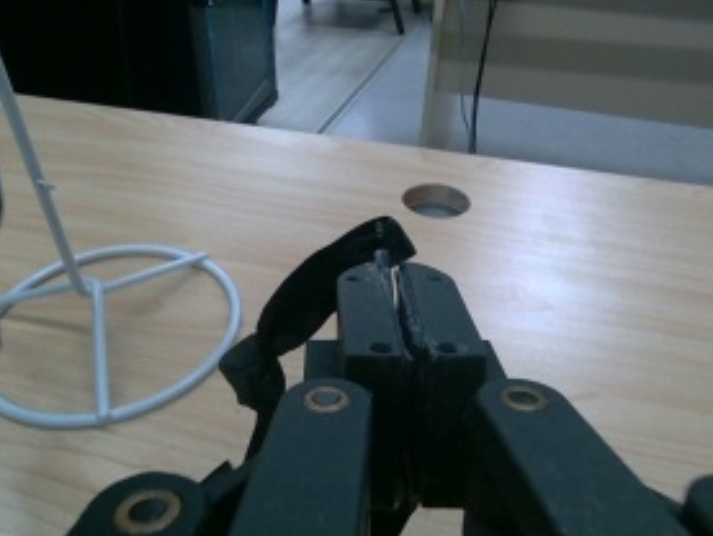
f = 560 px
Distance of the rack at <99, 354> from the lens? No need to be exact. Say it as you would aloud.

Twenty-six centimetres

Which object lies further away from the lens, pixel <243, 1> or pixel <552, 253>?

Pixel <243, 1>

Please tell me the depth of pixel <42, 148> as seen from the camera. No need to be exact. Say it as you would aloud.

Forty-seven centimetres

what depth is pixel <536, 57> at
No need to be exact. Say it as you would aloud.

One hundred thirty-eight centimetres

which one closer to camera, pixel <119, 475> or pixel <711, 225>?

Pixel <119, 475>

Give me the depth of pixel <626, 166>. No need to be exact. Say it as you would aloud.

One hundred ninety centimetres

